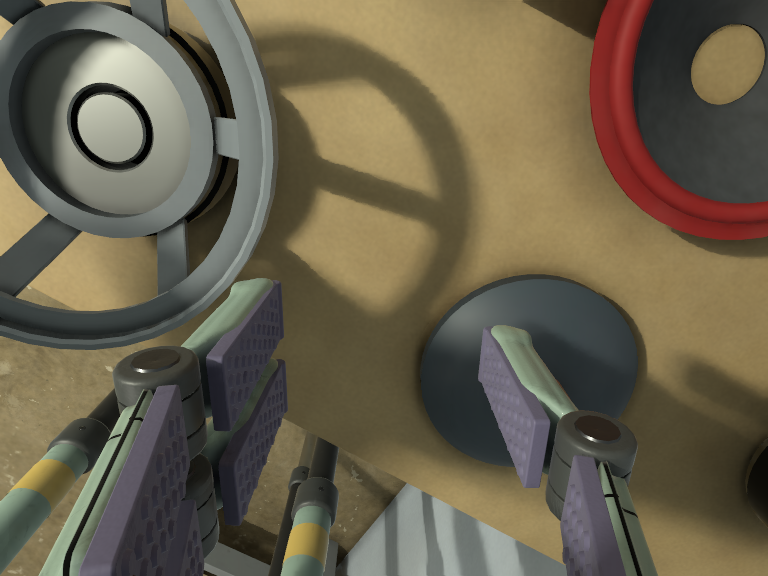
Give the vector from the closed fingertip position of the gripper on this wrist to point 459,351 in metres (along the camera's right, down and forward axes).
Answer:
(0.044, 0.012, 0.140)

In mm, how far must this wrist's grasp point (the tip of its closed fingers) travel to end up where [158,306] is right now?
118

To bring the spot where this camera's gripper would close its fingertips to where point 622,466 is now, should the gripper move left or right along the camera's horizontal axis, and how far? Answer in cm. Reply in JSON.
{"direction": "right", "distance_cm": 4.5}

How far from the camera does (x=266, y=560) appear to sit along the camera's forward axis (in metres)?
1.511

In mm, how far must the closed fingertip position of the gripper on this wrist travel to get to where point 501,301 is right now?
152

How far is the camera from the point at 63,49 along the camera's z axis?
0.207 meters

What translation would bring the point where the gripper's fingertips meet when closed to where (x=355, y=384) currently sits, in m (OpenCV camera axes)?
(-0.018, 0.038, 0.175)

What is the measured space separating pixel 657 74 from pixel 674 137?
0.031 meters

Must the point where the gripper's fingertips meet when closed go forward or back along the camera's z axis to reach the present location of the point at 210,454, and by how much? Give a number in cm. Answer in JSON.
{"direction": "back", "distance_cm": 2.3}

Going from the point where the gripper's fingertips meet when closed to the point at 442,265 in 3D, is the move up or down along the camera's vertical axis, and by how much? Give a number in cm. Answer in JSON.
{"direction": "up", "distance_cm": 3.8}

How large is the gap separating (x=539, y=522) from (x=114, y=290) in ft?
1.080

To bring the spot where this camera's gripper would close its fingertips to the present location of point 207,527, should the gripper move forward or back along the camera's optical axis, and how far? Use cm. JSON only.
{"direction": "back", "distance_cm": 3.0}

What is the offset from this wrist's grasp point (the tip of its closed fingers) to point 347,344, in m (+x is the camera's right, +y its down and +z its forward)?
(-0.022, 0.011, 0.165)

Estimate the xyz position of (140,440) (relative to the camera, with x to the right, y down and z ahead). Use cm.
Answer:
(-3.6, 2.2, 7.0)

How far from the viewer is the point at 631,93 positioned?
20.9 cm

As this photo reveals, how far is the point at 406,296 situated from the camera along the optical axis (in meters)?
0.284

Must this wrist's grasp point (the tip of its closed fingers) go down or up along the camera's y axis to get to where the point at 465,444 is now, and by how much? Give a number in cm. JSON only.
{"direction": "down", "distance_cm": 7.3}

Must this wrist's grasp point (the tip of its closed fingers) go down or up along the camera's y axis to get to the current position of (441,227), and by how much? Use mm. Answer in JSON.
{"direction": "up", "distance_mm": 59}

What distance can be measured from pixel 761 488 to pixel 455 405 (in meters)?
0.216

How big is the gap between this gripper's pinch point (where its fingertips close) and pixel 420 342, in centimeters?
16.6
